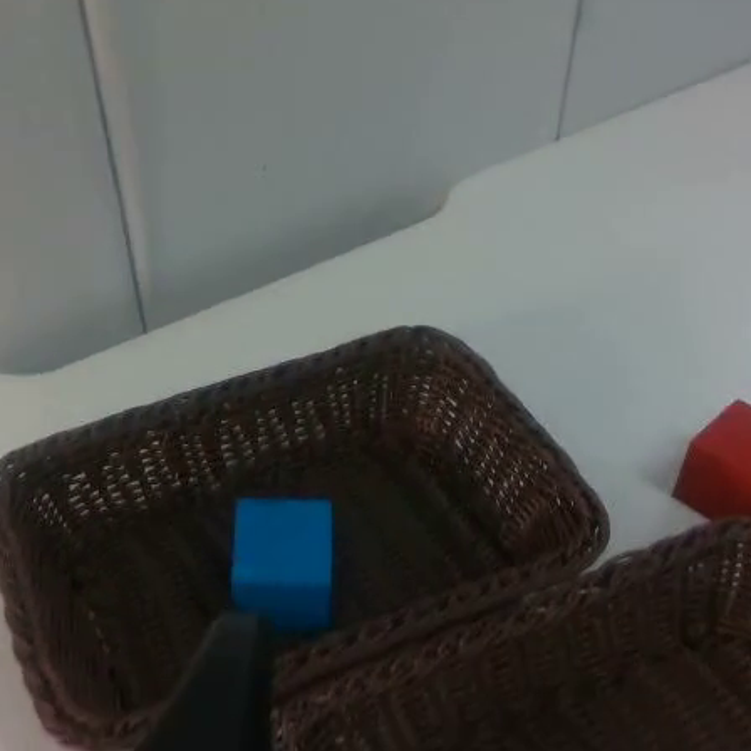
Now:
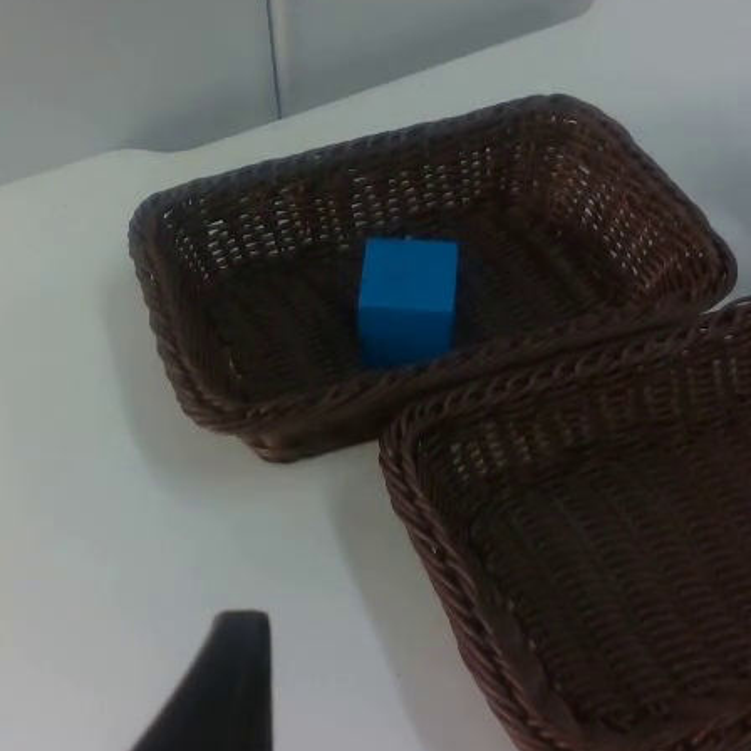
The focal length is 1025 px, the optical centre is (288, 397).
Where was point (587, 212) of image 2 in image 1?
[458, 444]
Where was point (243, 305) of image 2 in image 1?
[110, 563]
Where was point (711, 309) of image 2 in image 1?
[589, 568]
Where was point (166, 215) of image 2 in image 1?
[21, 476]
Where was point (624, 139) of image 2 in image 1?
[488, 376]
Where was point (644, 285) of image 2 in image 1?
[519, 527]
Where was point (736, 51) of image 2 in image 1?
[587, 251]
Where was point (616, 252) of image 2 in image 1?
[488, 488]
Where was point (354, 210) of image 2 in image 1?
[224, 451]
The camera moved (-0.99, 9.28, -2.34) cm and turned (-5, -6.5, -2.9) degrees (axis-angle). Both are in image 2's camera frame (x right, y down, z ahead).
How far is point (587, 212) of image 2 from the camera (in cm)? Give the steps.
Same point in image 1: (458, 444)
Lens distortion: small
With the camera's turn undone = (458, 444) rotated by (5, 6.5, 2.9) degrees = (580, 366)
Shift in y = 366 - 212 = 154 px
Pixels from centre = 366 - 397 = -31 px
Depth = (focal length · move down - pixels from centre · move ahead) / shift = (1025 · 9.28 - (-31) · (-2.34)) / 154 = (9512 - 72.54) / 154 = 9439.46 / 154 = 61.3 cm
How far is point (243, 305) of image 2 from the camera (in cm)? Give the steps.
Same point in image 1: (110, 563)
Lens distortion: small
With the camera's turn undone = (110, 563) rotated by (5, 6.5, 2.9) degrees = (223, 465)
Shift in y = 465 - 305 = 160 px
Pixels from centre = 465 - 397 = 68 px
Depth = (focal length · move down - pixels from centre · move ahead) / shift = (1025 · 9.28 - 68 · (-2.34)) / 160 = (9512 - (-159.12)) / 160 = 9671.12 / 160 = 60.4 cm
